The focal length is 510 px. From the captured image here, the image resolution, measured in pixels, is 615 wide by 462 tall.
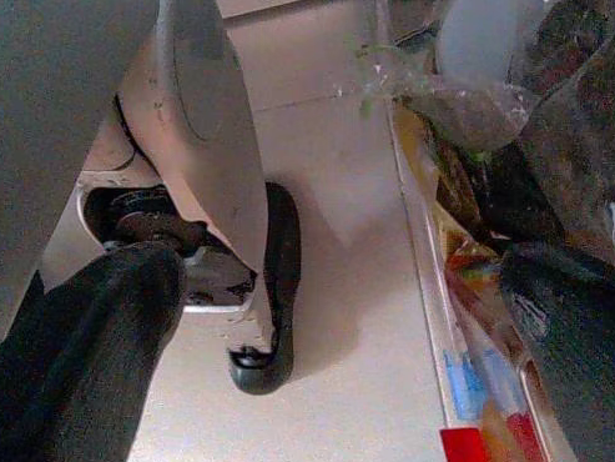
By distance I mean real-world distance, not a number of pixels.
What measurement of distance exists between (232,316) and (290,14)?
307mm

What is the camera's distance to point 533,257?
91 mm

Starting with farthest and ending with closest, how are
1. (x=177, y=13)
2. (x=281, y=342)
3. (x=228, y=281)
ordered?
(x=281, y=342) > (x=228, y=281) > (x=177, y=13)

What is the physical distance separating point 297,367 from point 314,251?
12.7 cm

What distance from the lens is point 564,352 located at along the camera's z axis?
8.3 centimetres

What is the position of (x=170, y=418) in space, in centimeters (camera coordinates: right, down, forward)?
(-14.9, 20.4, 56.5)

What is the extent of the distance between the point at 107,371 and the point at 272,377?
0.460m

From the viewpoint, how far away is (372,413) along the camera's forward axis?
54.7 cm

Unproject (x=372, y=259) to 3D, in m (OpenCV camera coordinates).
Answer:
(0.072, 0.031, 0.557)

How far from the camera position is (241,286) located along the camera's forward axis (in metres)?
0.364

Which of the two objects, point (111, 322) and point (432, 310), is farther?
point (432, 310)

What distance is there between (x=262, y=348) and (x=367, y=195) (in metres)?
0.199

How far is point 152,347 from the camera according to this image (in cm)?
9.2

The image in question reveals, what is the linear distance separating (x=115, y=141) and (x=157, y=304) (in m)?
0.117

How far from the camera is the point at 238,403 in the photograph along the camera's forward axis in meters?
0.560

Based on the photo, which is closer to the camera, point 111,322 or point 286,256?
point 111,322

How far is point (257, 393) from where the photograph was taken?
0.520 m

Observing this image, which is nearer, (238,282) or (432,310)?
(238,282)

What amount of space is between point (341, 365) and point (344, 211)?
0.167 metres

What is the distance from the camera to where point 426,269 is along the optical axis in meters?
0.550

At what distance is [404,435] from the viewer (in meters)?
0.543

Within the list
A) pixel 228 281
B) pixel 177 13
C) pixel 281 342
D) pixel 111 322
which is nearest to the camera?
pixel 111 322

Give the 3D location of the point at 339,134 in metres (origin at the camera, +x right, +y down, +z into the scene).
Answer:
(0.036, -0.107, 0.556)
